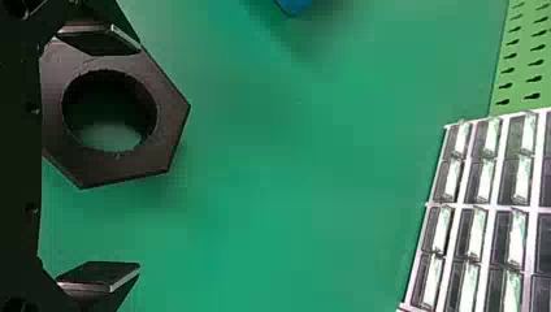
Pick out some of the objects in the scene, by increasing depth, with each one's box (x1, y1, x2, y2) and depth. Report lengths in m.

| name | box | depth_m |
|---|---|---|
| black hexagonal nut | [40, 40, 190, 188] | 0.155 |
| small clear rectangular part | [503, 270, 522, 312] | 0.317 |
| small clear rectangular part | [507, 209, 528, 268] | 0.341 |
| small clear rectangular part | [457, 263, 480, 312] | 0.345 |
| small clear rectangular part | [512, 155, 533, 205] | 0.372 |
| small clear rectangular part | [468, 207, 487, 261] | 0.381 |
| small clear rectangular part | [422, 255, 443, 309] | 0.385 |
| small clear rectangular part | [521, 112, 537, 155] | 0.398 |
| small clear rectangular part | [476, 160, 495, 203] | 0.408 |
| small clear rectangular part | [433, 205, 452, 255] | 0.415 |
| small clear rectangular part | [482, 117, 502, 159] | 0.421 |
| small clear rectangular part | [443, 159, 461, 202] | 0.435 |
| small clear rectangular part | [452, 122, 470, 159] | 0.454 |
| green perforated panel | [490, 0, 551, 114] | 0.623 |

